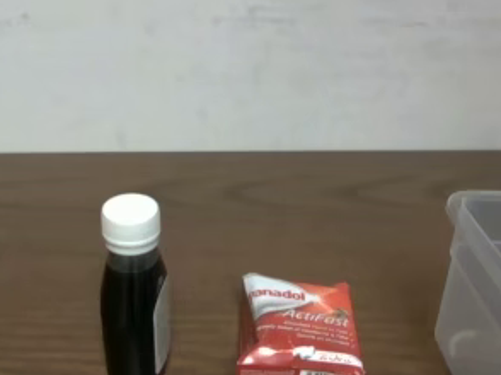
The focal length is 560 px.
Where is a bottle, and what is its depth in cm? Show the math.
Position in the image: (135, 304)
Edges: (101, 292), (167, 292)
Apparent size = 167 - 101 = 66 px
Real size ~ 3.6 cm
Depth = focal length * real size / apparent size = 560 * 3.6 / 66 = 30.5 cm
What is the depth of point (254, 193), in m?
0.538
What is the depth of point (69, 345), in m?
0.356
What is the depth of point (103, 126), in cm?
60.1
